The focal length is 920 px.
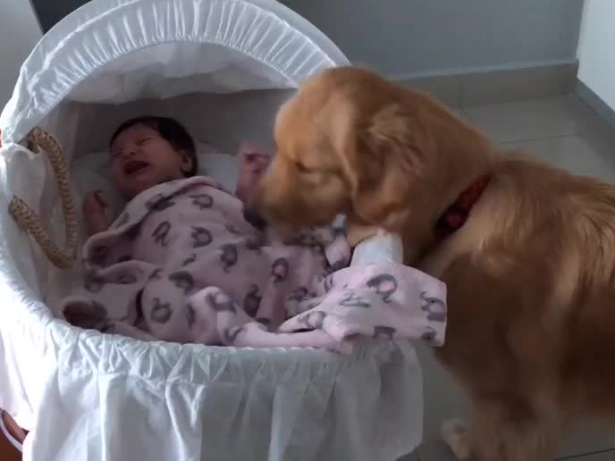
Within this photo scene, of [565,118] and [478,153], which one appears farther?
[565,118]

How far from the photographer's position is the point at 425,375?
2.11 metres

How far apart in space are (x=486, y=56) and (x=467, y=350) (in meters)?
1.80

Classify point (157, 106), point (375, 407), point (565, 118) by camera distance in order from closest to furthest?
point (375, 407)
point (157, 106)
point (565, 118)

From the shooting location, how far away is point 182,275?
159 cm

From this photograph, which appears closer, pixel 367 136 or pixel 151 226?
pixel 367 136

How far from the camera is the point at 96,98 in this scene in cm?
192

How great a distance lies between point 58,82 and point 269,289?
0.52m

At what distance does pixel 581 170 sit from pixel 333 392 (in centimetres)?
187

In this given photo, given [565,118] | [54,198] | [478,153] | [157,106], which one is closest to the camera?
[478,153]

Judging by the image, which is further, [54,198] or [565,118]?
[565,118]

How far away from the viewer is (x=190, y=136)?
6.86 ft

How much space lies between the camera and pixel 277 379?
1.11 m

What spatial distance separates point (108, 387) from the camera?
42.3 inches

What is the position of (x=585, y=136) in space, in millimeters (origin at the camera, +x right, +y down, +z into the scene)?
(904, -307, 2974)

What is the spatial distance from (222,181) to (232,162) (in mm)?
91

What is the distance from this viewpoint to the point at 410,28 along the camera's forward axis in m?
2.99

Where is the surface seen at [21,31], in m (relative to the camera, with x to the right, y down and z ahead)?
(-0.67, -0.47, 2.19)

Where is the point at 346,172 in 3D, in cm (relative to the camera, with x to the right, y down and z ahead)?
(6, -9, 140)

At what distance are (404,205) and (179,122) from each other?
0.83 meters

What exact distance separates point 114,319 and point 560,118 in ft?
6.58

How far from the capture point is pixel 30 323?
111 centimetres

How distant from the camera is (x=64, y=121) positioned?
1879 millimetres
